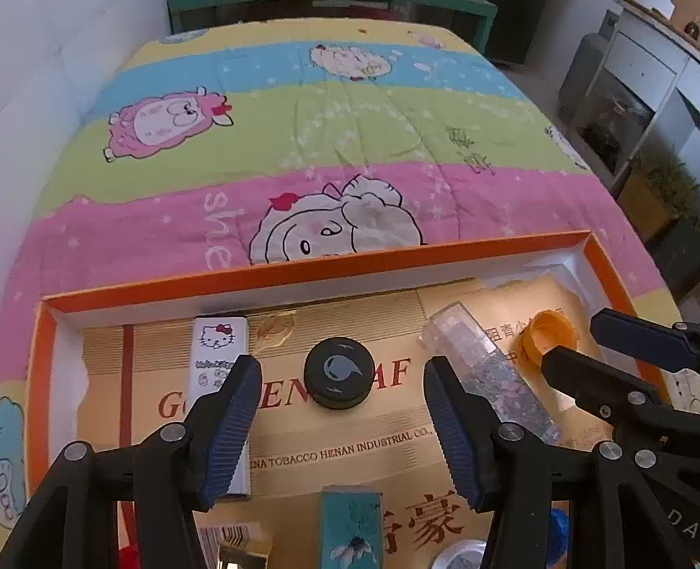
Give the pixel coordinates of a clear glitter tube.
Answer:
(489, 370)

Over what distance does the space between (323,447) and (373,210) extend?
13.4cm

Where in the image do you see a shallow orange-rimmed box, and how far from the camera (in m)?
(294,273), 0.148 m

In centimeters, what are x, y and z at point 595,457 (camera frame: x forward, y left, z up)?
(6.2, -5.9, -4.2)

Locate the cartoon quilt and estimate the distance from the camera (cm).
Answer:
(352,136), 24.7 cm

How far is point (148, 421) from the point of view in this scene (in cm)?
12.8

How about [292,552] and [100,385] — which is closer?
[292,552]

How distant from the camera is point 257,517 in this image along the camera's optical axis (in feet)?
0.367

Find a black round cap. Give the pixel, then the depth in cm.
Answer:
(339, 366), 14.1 cm

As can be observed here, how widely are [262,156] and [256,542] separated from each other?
0.736 ft

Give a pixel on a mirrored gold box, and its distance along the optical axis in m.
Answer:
(237, 560), 0.088 m

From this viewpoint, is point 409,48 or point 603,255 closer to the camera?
point 603,255

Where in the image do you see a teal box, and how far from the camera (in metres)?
(352, 549), 0.100 metres

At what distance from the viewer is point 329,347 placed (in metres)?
0.146

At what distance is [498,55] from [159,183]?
2.152 m

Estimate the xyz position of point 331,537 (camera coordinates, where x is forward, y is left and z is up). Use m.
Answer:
(0.103, 0.006, -0.091)

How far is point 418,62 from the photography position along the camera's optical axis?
0.350 meters

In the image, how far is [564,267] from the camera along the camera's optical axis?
19.0 centimetres

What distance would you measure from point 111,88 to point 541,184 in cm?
44.8

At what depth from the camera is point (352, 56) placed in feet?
1.109

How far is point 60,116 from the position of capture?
0.730 feet

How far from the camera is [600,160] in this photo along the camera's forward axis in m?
1.067

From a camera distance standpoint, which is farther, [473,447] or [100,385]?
[100,385]
